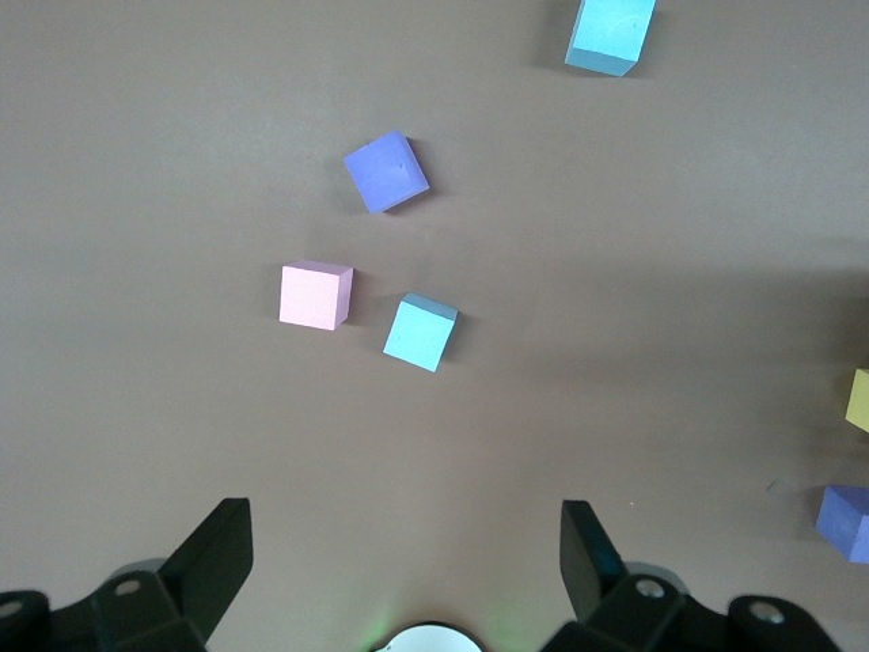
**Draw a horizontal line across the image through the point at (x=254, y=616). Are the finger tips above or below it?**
above

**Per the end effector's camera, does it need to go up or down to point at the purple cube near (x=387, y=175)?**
up

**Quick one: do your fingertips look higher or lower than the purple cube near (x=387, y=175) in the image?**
lower

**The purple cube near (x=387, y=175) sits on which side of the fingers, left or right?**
left

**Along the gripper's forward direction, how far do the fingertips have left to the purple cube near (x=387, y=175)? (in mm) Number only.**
369

